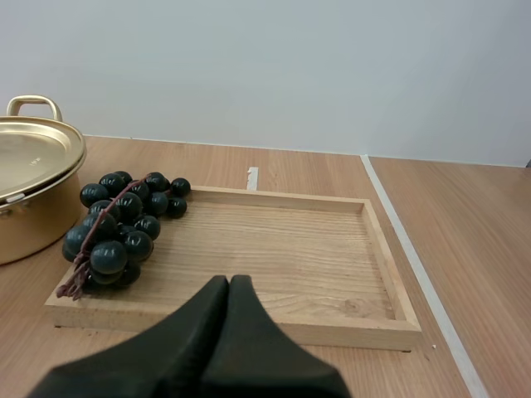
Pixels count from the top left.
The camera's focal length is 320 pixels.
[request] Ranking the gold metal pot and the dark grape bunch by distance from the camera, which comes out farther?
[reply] the gold metal pot
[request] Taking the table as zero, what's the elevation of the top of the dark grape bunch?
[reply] 7.9 centimetres
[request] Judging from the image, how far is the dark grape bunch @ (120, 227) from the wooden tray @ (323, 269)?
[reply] 16.9 centimetres
